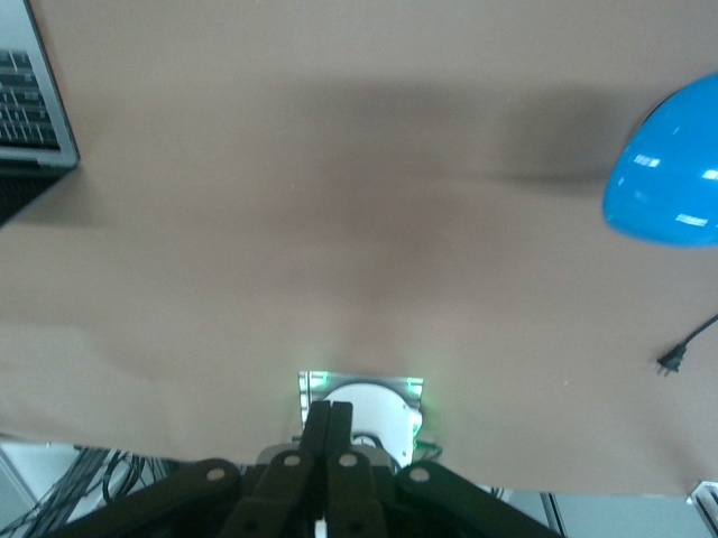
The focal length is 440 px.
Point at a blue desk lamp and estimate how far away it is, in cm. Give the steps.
Location: (662, 191)
Endpoints: (660, 104), (660, 242)
Size in the image = 242 - 104 = 138 px
True size ≈ 8.5 cm
Depth = focal length · true size / size in the image = 440 · 8.5 / 138 = 27.1 cm
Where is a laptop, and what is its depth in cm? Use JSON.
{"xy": [38, 150], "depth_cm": 49.8}
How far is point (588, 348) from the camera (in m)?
0.623
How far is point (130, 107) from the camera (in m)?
0.473
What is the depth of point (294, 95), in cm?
45.7
